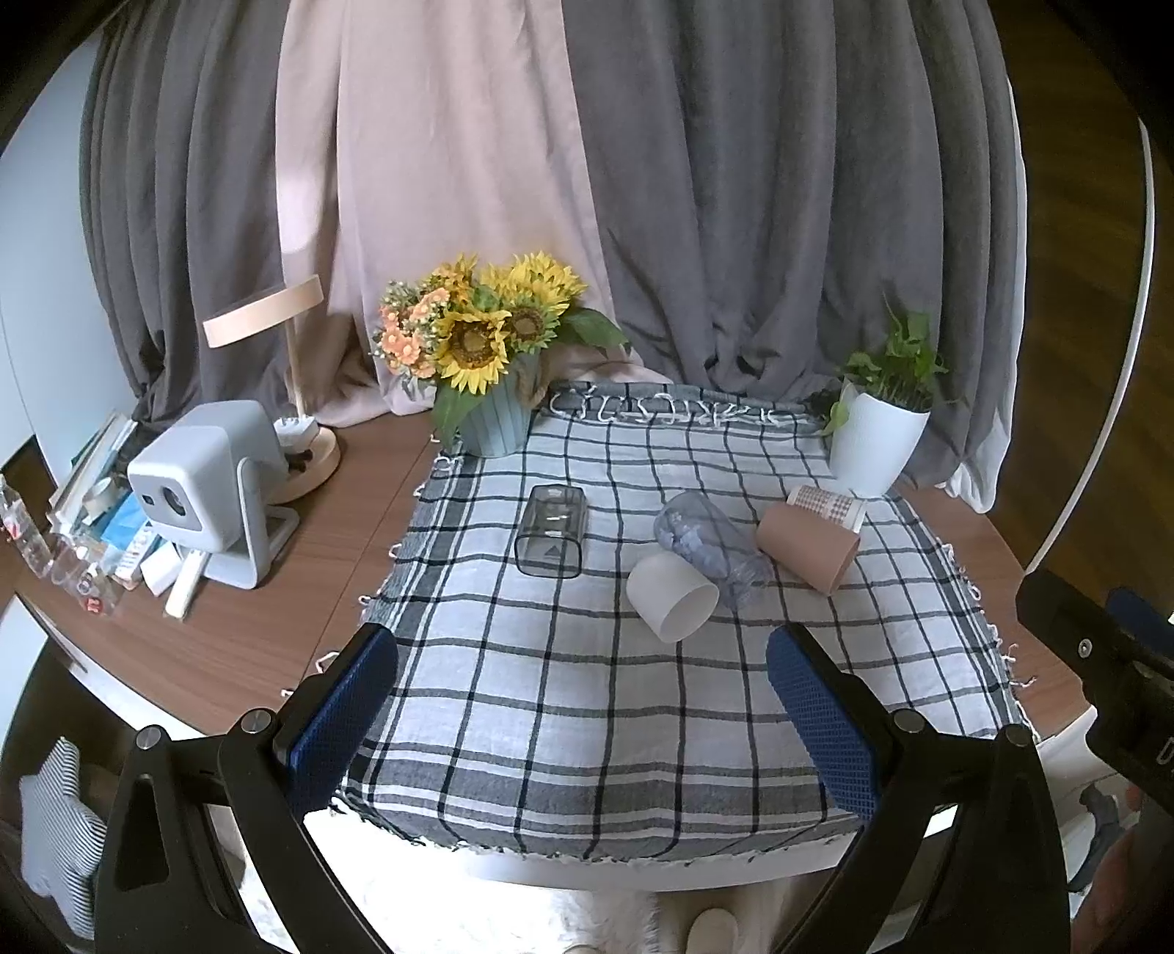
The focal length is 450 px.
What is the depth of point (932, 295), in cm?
46.1
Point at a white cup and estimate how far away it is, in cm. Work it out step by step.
Position in the image: (670, 594)
Opposite edges: (644, 620), (695, 569)
Size in the image = √((695 − 644)² + (620 − 569)²) = 72 px
True size ≈ 6.2 cm
Distance from the camera = focal length × true size / size in the image = 450 × 6.2 / 72 = 38.8 cm
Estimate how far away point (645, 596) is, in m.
0.386
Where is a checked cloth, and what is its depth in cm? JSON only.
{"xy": [540, 723], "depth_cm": 33.2}
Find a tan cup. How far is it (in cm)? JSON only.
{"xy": [808, 544], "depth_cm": 42.5}
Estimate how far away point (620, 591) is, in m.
0.444
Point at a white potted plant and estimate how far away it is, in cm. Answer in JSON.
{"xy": [878, 419], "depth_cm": 49.2}
